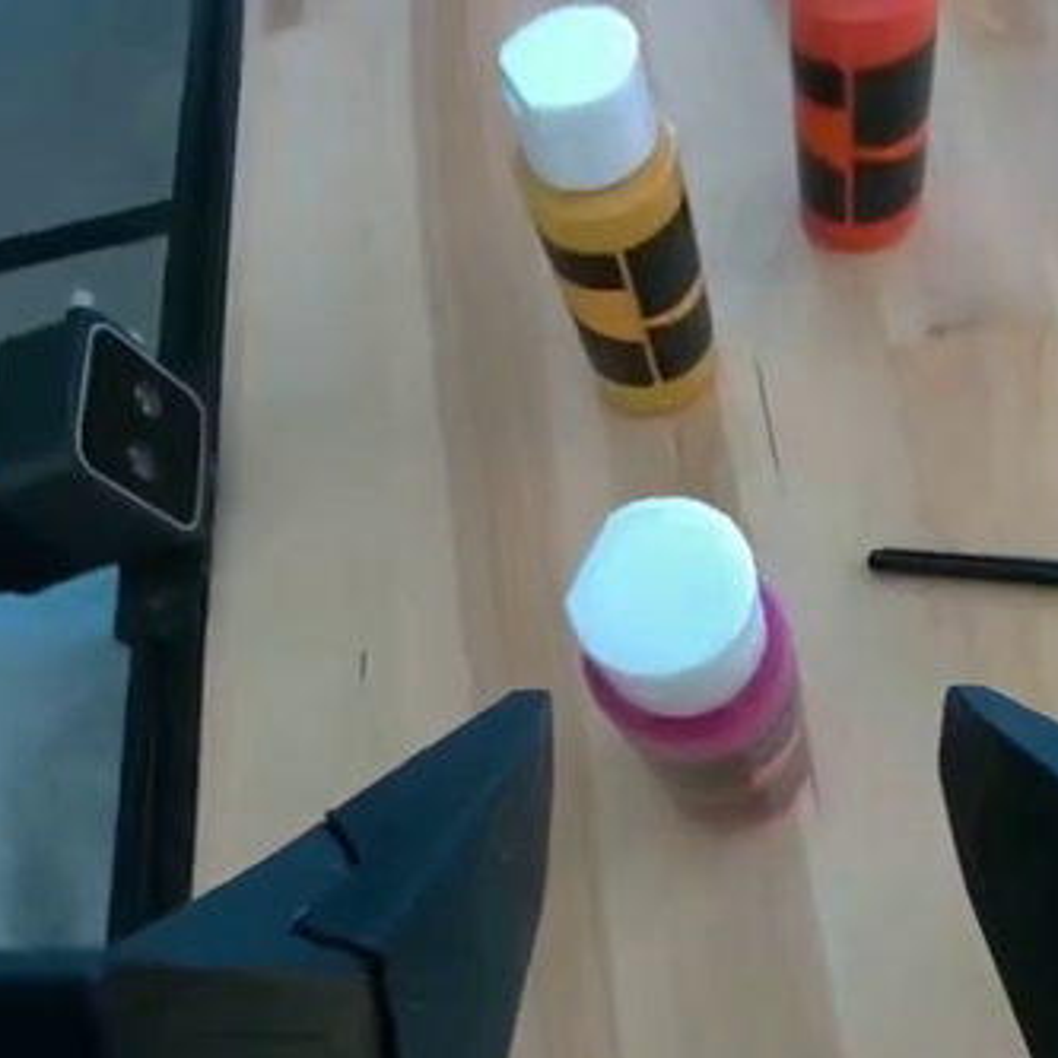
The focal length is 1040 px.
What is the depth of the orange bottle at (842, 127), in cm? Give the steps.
Actual span ≈ 3.1 cm
Edge pixels: (795, 127), (926, 127)
Apparent span = 926 - 795 = 131 px
Distance = focal length * actual span / apparent span = 1040 * 3.1 / 131 = 24.6 cm
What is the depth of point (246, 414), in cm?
28.5
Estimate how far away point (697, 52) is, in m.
0.320
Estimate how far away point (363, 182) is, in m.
0.317
